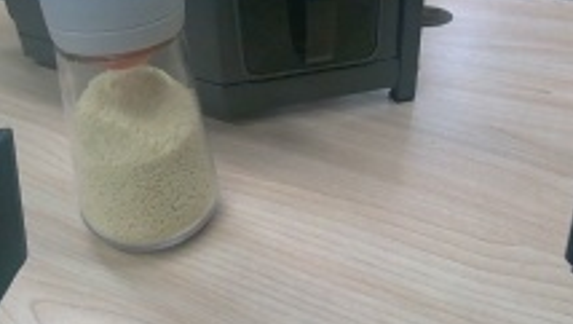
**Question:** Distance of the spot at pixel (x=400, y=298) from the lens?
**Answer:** approx. 27.0cm

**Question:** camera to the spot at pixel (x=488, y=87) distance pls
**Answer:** approx. 43.8cm

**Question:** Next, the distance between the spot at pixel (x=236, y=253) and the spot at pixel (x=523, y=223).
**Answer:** approx. 14.6cm

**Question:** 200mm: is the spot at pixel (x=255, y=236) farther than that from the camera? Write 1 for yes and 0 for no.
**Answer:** 1

